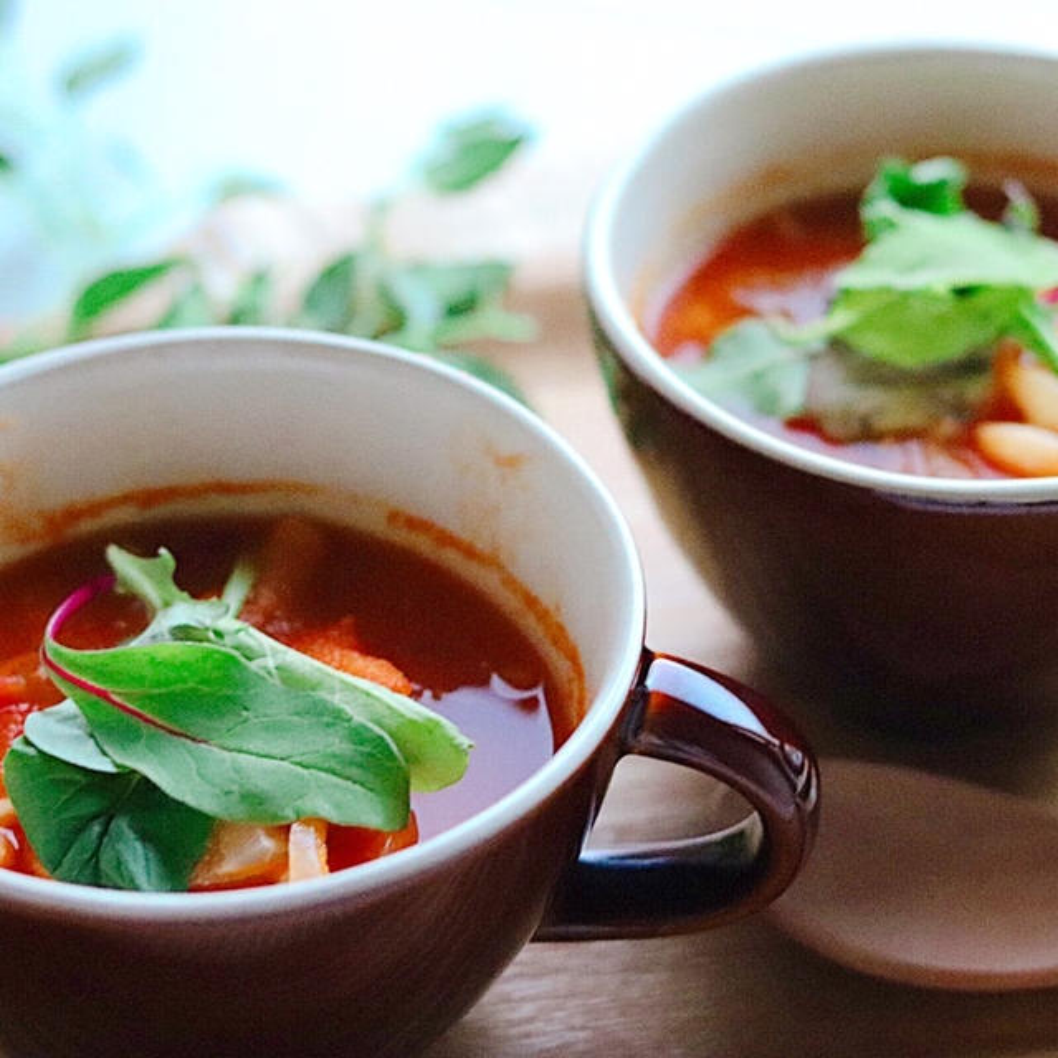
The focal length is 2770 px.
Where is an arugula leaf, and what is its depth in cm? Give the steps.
Position in the image: (233, 734)
Opposite edges: (52, 668), (405, 797)
Span in pixels = sqrt((405 - 52)^2 + (797 - 668)^2) = 376 px
Physical span: about 4.9 cm
Distance from the camera = focal length * physical span / span in pixels = 2770 * 4.9 / 376 = 36.1 cm
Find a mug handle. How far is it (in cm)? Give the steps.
Position in the image: (713, 858)
Opposite edges: (630, 934), (759, 696)
Span in pixels = sqrt((759 - 630)^2 + (934 - 696)^2) = 271 px
Physical span: about 3.6 cm
Distance from the camera = focal length * physical span / span in pixels = 2770 * 3.6 / 271 = 36.8 cm
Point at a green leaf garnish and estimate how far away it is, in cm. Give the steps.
Position in the image: (207, 739)
Opposite edges: (5, 759), (455, 729)
Span in pixels = sqrt((455 - 5)^2 + (759 - 729)^2) = 451 px
Physical span: about 5.9 cm
Distance from the camera = focal length * physical span / span in pixels = 2770 * 5.9 / 451 = 36.2 cm
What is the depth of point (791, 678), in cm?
48.0
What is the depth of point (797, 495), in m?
0.421
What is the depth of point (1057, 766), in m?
0.461
